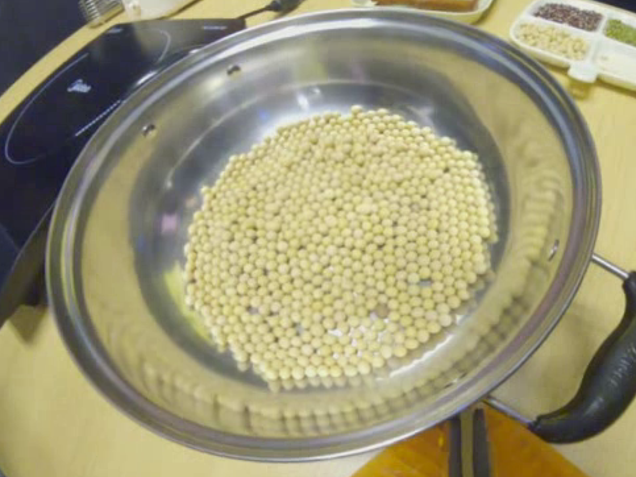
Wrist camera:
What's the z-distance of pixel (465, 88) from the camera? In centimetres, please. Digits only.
20
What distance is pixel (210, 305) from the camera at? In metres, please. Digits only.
0.22
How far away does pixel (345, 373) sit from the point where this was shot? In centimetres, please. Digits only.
18
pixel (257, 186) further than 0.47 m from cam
no
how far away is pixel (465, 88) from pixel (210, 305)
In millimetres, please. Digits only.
186
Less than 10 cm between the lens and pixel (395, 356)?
no
